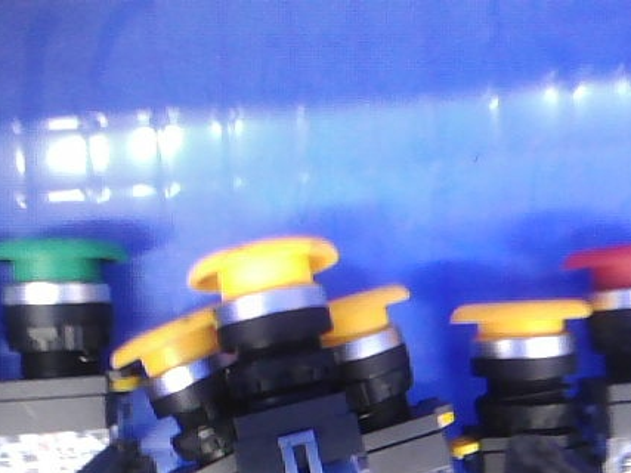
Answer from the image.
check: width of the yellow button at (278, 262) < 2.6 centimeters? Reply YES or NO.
YES.
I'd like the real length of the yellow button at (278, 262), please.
3.7 centimeters.
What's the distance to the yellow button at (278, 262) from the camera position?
17.1 centimeters.
